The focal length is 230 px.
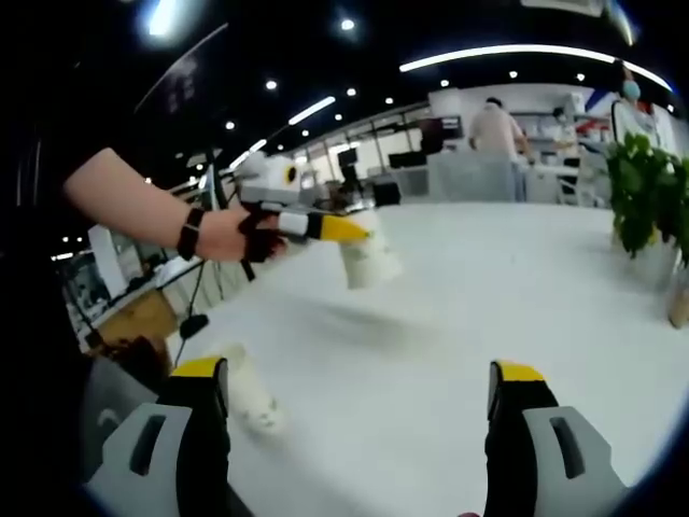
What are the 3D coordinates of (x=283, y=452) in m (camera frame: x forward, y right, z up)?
(0.182, -0.083, -0.216)

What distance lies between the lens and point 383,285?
48.3 cm

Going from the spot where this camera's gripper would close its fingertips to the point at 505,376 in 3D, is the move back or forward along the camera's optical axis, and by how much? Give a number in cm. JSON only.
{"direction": "back", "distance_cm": 5.1}

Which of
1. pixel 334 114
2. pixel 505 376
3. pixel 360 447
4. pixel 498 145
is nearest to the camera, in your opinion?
pixel 505 376

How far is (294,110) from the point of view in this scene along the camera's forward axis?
3.983 metres

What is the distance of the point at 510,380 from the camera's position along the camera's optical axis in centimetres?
7.2

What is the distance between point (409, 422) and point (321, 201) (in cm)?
594.1

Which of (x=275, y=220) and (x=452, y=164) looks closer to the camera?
(x=275, y=220)

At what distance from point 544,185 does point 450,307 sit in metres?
2.481

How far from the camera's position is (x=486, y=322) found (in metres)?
0.301

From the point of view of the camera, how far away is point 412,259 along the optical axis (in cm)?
56.8

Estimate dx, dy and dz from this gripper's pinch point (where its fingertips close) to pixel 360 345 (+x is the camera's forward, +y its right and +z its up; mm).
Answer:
(210, -6, -72)

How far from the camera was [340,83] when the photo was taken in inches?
130.32

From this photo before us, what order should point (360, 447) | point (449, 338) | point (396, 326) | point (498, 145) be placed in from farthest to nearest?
point (498, 145) → point (396, 326) → point (449, 338) → point (360, 447)

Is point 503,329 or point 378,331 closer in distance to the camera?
point 503,329

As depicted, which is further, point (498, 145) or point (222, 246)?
point (498, 145)

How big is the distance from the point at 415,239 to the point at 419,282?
26.6 centimetres

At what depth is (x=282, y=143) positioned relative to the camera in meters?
5.616

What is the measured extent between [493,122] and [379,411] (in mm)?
2480

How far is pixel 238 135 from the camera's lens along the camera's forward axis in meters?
4.158

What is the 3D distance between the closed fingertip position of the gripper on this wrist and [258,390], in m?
0.153

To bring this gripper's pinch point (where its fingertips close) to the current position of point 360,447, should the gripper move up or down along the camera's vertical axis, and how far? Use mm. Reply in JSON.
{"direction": "down", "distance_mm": 138}

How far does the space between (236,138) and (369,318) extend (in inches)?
223.96

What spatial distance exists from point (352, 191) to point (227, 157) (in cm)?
362.4

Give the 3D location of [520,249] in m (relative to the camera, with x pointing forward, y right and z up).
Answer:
(0.464, 0.408, 0.033)

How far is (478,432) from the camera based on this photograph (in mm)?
159

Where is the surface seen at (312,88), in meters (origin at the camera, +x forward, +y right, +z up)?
(3.297, -0.811, 3.225)
